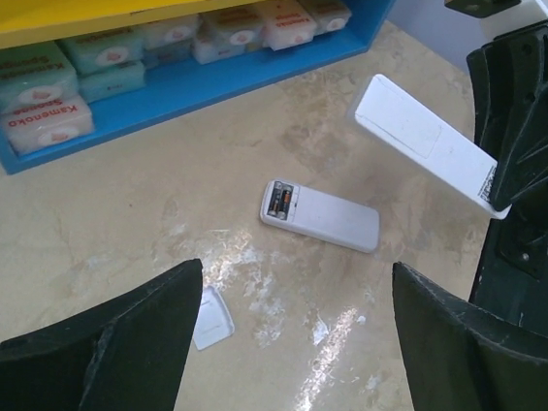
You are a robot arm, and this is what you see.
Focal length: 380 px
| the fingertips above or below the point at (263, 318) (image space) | above |
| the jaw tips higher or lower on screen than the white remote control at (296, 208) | lower |
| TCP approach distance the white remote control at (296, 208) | 0.19 metres |
